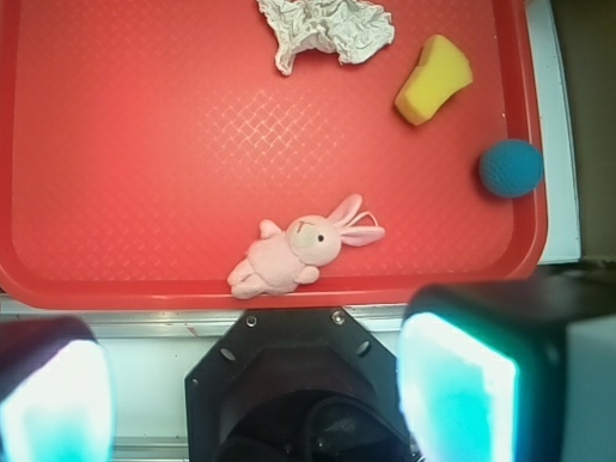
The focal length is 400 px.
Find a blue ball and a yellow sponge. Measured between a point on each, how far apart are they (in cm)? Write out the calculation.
Blue ball: pixel (511, 166), depth: about 25.3 cm
Yellow sponge: pixel (434, 79), depth: about 26.4 cm
Offset in the image plane: about 7.6 cm
Depth offset = 26.4 - 25.3 = 1.1 cm
Total distance = sqrt(offset in the image plane^2 + depth offset^2) = sqrt(7.6^2 + 1.1^2) = 7.7 cm
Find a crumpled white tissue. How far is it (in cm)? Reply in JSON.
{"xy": [322, 24], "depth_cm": 26.1}
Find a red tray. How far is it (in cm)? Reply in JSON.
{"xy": [138, 127], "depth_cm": 28.3}
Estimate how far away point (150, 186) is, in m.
0.281
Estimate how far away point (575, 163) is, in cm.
29.8
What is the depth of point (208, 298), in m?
0.264
